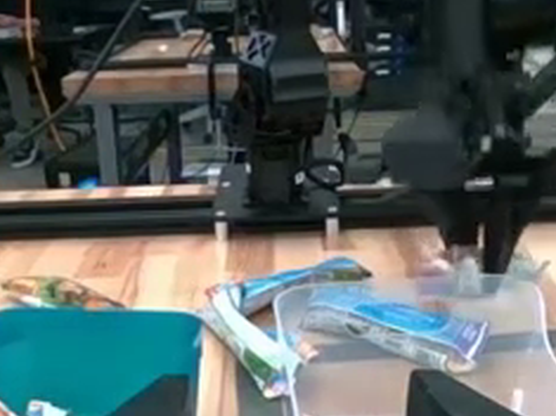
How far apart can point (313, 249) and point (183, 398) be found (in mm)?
621

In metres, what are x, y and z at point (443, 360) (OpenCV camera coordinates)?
(0.104, 0.097, 0.485)

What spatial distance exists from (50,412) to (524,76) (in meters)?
0.326

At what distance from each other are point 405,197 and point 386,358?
0.298 meters

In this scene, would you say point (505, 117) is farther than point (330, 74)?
No

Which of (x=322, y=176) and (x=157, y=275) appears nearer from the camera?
(x=157, y=275)

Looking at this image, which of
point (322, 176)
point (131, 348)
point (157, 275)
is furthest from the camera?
point (322, 176)

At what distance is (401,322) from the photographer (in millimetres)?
505

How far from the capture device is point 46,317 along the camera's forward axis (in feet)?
1.399

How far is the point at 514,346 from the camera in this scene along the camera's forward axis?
1.593 ft

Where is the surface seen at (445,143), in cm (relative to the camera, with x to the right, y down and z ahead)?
(9.8, -3.7, 46.3)

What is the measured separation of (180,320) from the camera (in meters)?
0.417

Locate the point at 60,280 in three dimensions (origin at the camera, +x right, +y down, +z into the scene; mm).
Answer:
(-182, 60, 627)

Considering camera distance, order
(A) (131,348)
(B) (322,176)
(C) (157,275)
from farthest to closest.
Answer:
(B) (322,176), (C) (157,275), (A) (131,348)

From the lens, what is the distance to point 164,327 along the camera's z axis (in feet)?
1.377

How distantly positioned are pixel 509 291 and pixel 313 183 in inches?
11.69

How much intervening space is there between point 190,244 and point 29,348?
32.2cm

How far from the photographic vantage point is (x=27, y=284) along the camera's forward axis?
2.125 ft

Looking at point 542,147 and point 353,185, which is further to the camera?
point 353,185

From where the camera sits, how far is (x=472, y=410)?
9.0cm

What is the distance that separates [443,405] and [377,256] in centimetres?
60.8

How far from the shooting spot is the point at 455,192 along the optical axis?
0.491 metres

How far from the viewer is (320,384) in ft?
1.556
